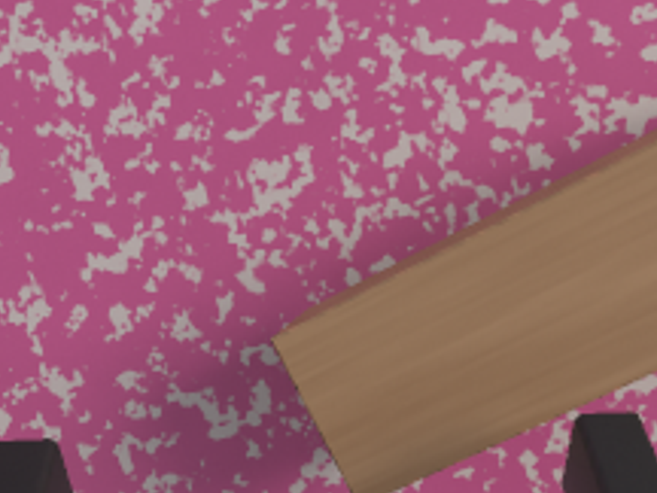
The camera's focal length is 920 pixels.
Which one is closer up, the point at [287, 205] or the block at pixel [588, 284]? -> The block at pixel [588, 284] is closest.
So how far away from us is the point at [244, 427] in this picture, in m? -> That's 0.200 m.
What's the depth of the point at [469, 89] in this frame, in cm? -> The camera is 18.8 cm from the point at [469, 89].
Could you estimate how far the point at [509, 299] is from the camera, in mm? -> Close to 151 mm.
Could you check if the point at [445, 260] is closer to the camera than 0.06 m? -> no
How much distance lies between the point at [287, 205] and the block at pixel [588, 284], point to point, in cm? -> approx 7.0 cm
